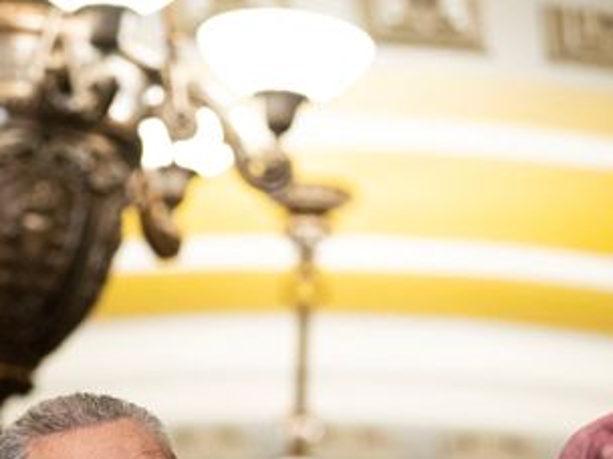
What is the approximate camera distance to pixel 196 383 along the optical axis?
14.1 metres

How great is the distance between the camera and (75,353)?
13.7 m

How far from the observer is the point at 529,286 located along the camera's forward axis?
13.2m

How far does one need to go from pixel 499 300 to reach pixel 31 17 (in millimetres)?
6594

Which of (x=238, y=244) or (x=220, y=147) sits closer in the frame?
(x=220, y=147)

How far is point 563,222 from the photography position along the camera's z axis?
1236cm

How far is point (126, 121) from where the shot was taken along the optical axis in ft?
23.2

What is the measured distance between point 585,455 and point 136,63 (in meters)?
4.34

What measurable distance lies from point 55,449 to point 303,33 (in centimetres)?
394

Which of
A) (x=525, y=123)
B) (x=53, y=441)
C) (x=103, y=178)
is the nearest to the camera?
(x=53, y=441)

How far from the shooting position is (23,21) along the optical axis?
708 cm

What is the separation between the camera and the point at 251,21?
6.98m

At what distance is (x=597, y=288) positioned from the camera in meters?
12.9

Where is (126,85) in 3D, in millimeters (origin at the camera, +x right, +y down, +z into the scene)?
(-435, -347, 7509)

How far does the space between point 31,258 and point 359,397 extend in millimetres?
7609

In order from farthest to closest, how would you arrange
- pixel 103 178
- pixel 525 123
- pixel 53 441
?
1. pixel 525 123
2. pixel 103 178
3. pixel 53 441

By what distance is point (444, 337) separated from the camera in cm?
1383

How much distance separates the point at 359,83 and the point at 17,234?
13.3ft

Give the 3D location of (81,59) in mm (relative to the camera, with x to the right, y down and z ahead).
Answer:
(-500, -379, 6941)

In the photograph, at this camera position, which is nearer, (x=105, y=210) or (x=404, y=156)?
(x=105, y=210)

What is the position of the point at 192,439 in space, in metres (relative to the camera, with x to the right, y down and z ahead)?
(-0.55, 1.01, 14.84)

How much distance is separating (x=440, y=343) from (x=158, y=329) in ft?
4.16
